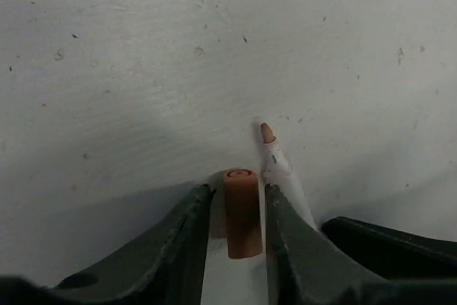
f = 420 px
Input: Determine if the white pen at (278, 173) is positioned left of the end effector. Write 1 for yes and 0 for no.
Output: 0
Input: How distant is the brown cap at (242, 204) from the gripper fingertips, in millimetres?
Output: 5
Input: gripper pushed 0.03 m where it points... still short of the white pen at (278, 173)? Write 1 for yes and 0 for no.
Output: 0
